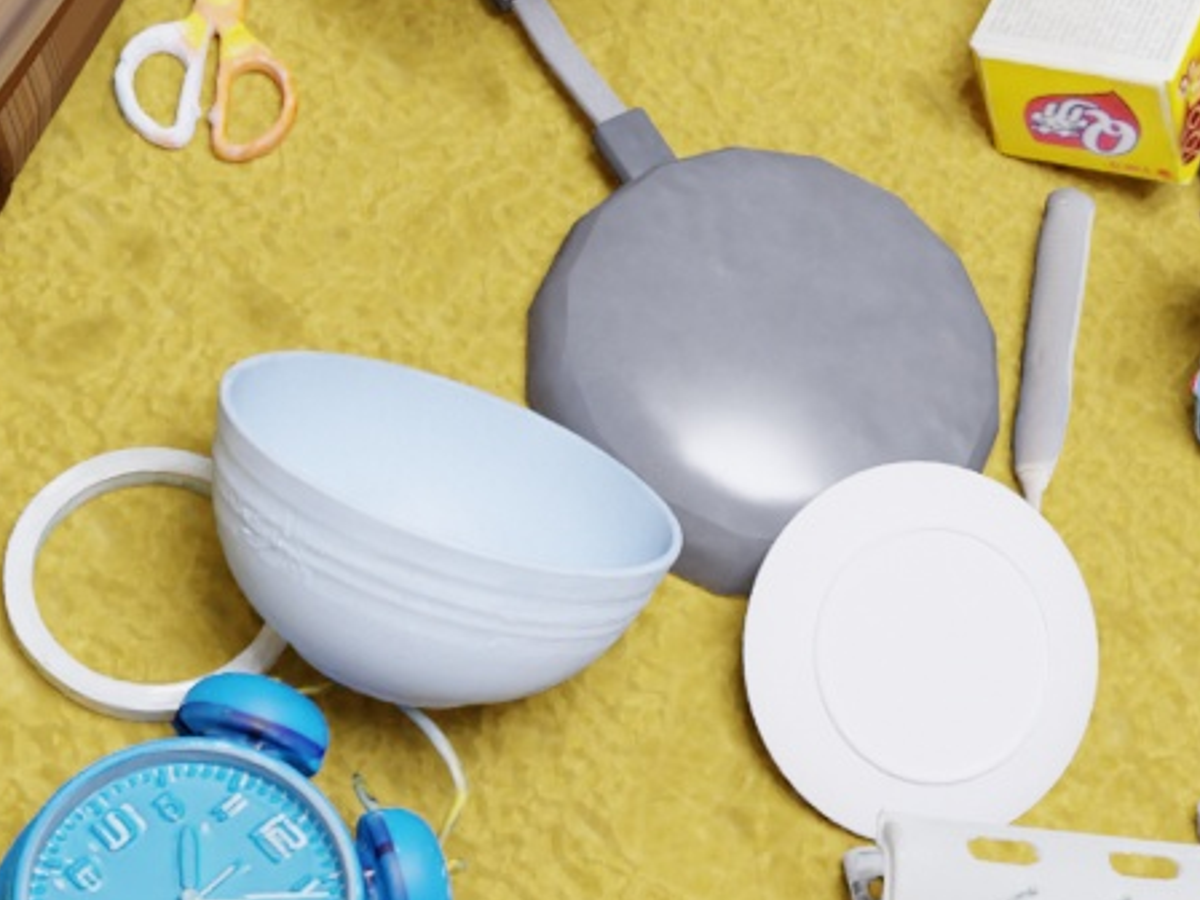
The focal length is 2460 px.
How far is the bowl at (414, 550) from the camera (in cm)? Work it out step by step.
Edges: (216, 392), (673, 566)
Physical size: about 15.7 cm
Size in pixels = sqrt((673 - 216)^2 + (566 - 392)^2) = 489 px
Distance = focal length * physical size / size in pixels = 2460 * 15.7 / 489 = 79.0 cm
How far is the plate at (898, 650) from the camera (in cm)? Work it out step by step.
Edges: (874, 467), (872, 837)
Physical size: about 12.9 cm
Size in pixels = sqrt((874 - 872)^2 + (837 - 467)^2) = 370 px
Distance = focal length * physical size / size in pixels = 2460 * 12.9 / 370 = 85.8 cm
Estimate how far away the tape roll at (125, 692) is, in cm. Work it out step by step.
Edges: (73, 464), (172, 718)
Physical size: about 8.9 cm
Size in pixels = sqrt((172 - 73)^2 + (718 - 464)^2) = 273 px
Distance = focal length * physical size / size in pixels = 2460 * 8.9 / 273 = 80.2 cm
